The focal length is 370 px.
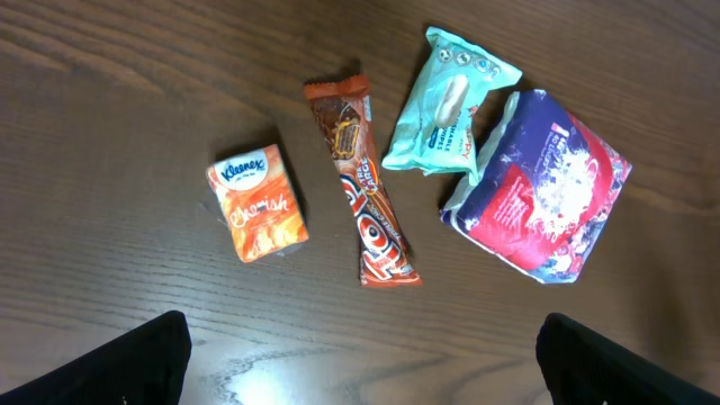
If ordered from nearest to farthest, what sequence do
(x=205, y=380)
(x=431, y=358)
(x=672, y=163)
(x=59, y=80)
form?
(x=59, y=80) < (x=205, y=380) < (x=431, y=358) < (x=672, y=163)

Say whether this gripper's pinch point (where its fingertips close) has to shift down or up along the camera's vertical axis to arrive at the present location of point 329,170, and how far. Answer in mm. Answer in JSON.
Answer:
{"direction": "up", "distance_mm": 61}

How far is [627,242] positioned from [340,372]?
1.102 ft

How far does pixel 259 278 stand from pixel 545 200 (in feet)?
0.775

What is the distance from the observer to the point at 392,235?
294mm

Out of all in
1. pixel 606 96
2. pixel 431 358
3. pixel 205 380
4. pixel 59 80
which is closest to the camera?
pixel 59 80

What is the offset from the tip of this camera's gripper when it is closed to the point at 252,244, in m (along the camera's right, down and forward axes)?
(-0.077, -0.005, 0.162)

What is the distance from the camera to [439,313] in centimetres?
34.0

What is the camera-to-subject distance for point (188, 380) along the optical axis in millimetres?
285

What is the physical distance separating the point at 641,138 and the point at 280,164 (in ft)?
1.265

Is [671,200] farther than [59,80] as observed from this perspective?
Yes

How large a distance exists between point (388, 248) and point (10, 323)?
0.270 metres

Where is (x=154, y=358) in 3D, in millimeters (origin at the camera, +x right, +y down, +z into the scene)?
(-46, 34, 81)

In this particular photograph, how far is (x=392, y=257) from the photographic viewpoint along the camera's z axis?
0.939 feet

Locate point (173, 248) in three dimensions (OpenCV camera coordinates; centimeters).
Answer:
(-14.3, 3.4, 27.5)

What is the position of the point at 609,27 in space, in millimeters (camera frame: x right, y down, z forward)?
(252, -180, 370)

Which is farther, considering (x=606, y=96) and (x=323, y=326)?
(x=606, y=96)

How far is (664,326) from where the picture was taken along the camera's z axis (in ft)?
1.383

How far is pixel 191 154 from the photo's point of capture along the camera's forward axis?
0.898 ft

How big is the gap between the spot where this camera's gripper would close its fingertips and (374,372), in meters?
0.260

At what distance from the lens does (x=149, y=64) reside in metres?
0.262

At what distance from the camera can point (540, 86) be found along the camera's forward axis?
1.155 feet

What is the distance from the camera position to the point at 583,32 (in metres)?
0.362

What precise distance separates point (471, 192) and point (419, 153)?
54 mm

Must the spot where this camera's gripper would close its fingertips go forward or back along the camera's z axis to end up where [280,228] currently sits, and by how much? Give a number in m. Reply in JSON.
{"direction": "forward", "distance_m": 0.165}

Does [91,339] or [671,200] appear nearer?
[91,339]
